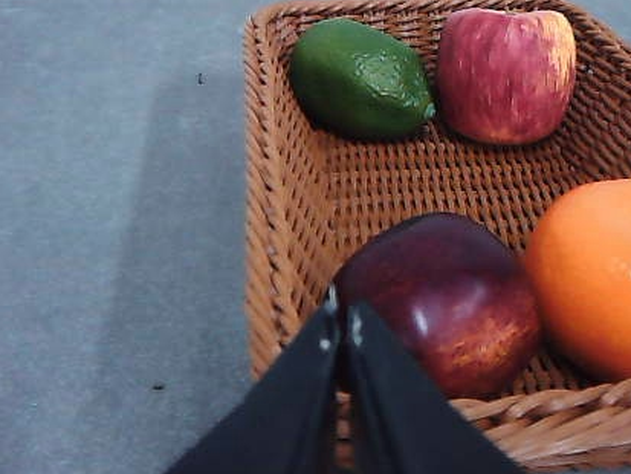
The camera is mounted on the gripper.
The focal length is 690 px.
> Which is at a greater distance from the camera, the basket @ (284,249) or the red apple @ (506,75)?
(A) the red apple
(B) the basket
A
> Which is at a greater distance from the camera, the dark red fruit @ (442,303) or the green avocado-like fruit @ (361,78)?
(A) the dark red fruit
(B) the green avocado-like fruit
B
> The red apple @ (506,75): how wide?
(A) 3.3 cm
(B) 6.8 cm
B
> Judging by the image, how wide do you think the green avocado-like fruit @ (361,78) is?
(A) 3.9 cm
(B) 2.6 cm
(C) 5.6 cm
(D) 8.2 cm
D
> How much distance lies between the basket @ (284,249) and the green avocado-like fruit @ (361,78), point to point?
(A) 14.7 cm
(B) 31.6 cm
A
